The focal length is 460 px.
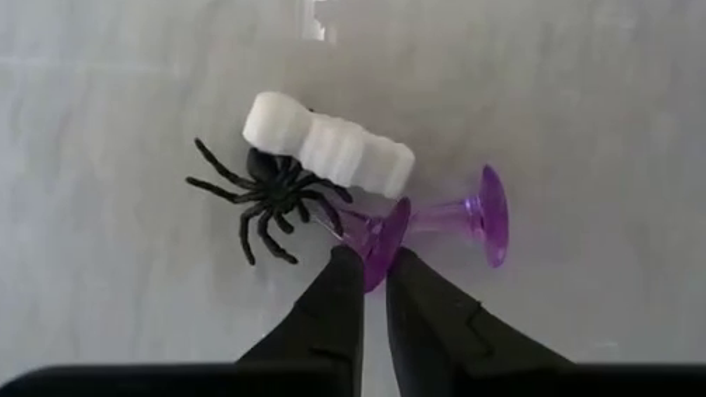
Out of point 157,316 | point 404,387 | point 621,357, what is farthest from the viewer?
point 621,357

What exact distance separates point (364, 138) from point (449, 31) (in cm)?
3.4

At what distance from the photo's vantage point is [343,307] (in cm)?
7.5

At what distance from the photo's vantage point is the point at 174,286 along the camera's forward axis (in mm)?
104

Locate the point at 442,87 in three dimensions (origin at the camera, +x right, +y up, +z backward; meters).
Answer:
(0.021, 0.026, -0.105)

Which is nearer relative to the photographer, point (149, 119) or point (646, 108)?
point (149, 119)

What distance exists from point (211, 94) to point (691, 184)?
12.5 cm

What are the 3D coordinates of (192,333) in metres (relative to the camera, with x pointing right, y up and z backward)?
(-0.038, -0.032, -0.108)

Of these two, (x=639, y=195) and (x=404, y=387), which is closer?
(x=404, y=387)

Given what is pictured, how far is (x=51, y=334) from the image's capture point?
0.333ft

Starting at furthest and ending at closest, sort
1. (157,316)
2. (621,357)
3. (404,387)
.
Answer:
(621,357) > (157,316) > (404,387)

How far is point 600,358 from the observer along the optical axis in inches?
5.18

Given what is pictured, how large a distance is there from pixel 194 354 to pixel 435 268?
0.205 feet

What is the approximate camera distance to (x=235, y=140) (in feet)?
0.326

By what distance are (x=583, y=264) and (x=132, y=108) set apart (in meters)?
0.118

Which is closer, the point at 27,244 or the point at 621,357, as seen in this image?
the point at 27,244

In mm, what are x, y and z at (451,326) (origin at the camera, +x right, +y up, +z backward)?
(15, -19, -69)

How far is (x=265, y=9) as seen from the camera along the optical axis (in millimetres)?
94

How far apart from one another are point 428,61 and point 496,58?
0.016m

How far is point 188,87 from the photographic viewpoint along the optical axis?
9.5cm

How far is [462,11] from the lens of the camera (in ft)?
0.335

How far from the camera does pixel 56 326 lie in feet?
0.332

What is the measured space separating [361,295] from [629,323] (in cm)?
9.3
